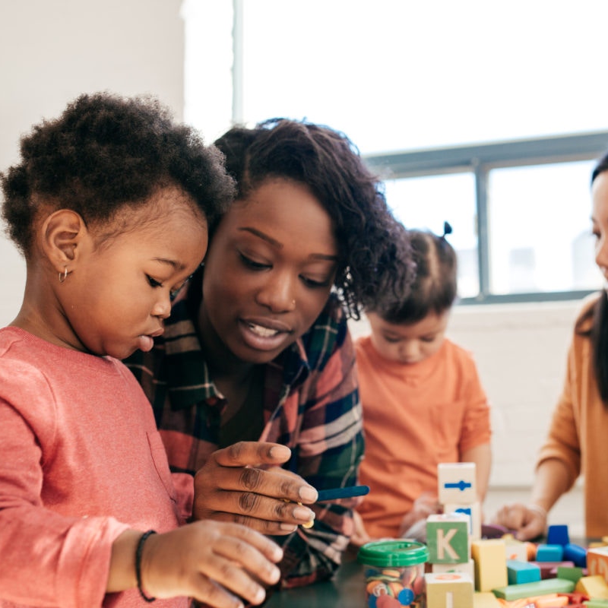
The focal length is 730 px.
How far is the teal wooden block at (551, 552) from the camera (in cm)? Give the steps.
Endpoints: (535, 553), (563, 553)
Real span ≈ 3.5 cm
Span in pixels = 563 - 535 = 28 px
Distance = focal length * real span / span in pixels = 730 * 3.5 / 28 = 91.2 cm
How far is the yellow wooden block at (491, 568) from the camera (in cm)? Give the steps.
Endpoints: (489, 539), (489, 591)
Real span ≈ 5.7 cm
Span in pixels = 591 - 539 = 52 px
Distance = focal length * real span / span in pixels = 730 * 5.7 / 52 = 80.0 cm
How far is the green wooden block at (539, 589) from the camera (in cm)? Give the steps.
Endpoints: (494, 594), (574, 583)
Real span ≈ 8.7 cm
Span in pixels = sqrt((574 - 494)^2 + (594 - 583)^2) = 81 px
Distance = focal length * real span / span in pixels = 730 * 8.7 / 81 = 78.4 cm
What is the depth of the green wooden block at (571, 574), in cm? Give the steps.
Endpoints: (557, 568), (583, 575)
Real span ≈ 3.2 cm
Span in pixels = sqrt((583 - 557)^2 + (575 - 568)^2) = 27 px
Distance = focal length * real span / span in pixels = 730 * 3.2 / 27 = 86.5 cm
